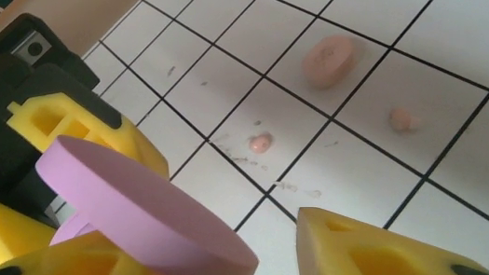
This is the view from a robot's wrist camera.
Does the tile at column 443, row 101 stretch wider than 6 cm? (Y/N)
Y
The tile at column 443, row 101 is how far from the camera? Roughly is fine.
about 34 cm
